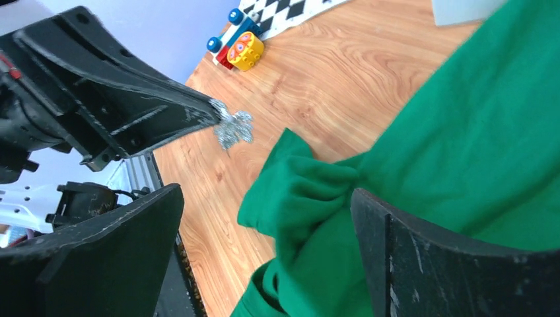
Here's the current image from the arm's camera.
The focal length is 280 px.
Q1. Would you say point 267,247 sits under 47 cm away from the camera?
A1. yes

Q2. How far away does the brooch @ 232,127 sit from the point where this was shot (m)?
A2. around 0.196 m

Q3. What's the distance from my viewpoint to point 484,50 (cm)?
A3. around 23.7 cm

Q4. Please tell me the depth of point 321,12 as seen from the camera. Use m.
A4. around 0.442 m

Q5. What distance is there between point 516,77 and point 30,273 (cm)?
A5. around 30.5 cm

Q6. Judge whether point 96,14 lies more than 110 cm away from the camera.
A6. no

